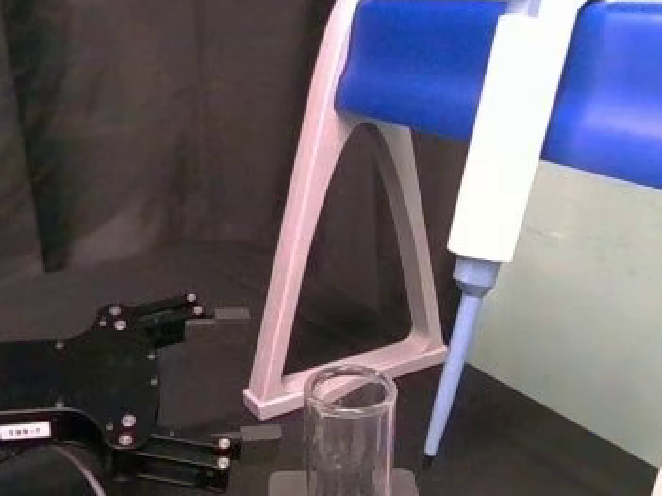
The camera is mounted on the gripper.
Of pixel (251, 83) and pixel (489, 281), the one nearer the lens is pixel (489, 281).
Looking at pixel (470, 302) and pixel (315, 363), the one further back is pixel (315, 363).
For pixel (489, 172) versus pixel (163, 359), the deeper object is pixel (163, 359).
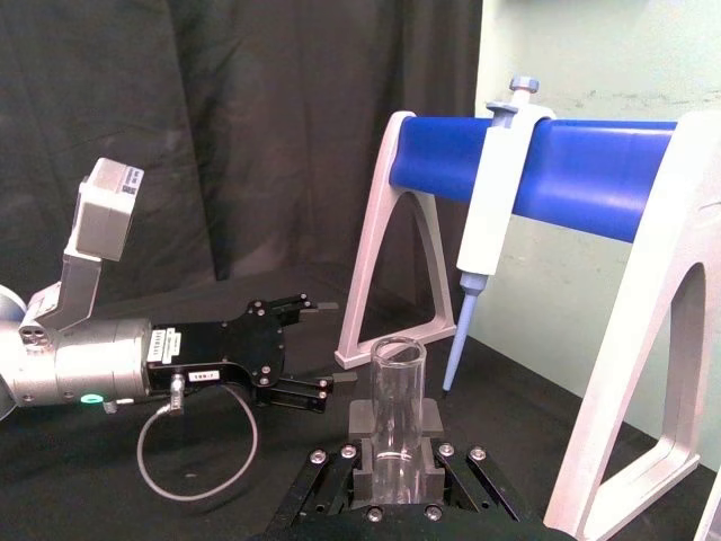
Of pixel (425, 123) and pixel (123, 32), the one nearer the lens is pixel (425, 123).
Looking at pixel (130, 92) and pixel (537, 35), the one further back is pixel (537, 35).
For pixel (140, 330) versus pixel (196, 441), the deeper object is pixel (196, 441).
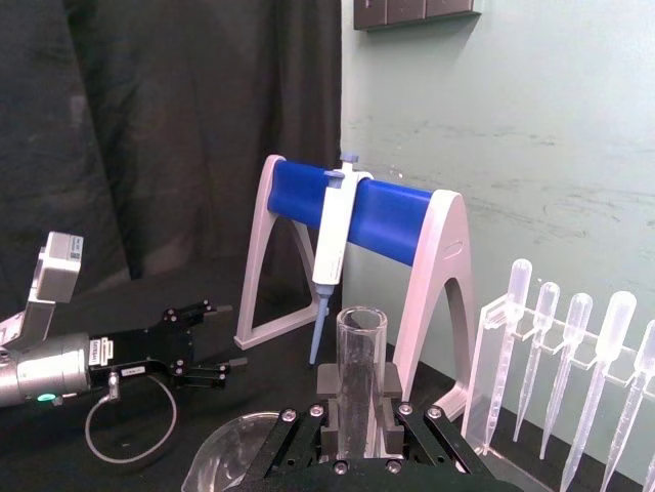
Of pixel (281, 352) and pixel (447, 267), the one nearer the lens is pixel (447, 267).
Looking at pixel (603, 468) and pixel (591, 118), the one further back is pixel (591, 118).
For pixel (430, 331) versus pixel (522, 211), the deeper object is pixel (430, 331).
